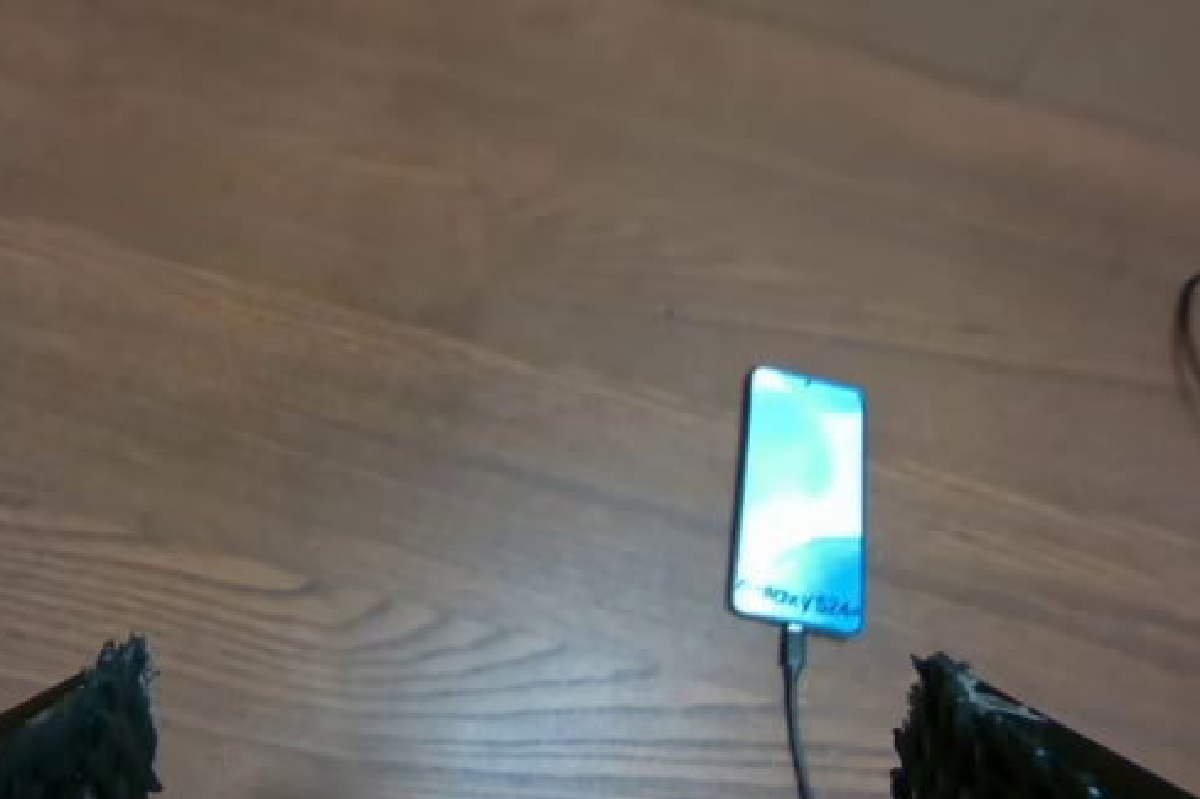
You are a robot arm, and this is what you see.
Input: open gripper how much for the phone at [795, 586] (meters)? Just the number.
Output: 0.077
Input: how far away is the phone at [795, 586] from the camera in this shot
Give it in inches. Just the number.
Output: 17.5
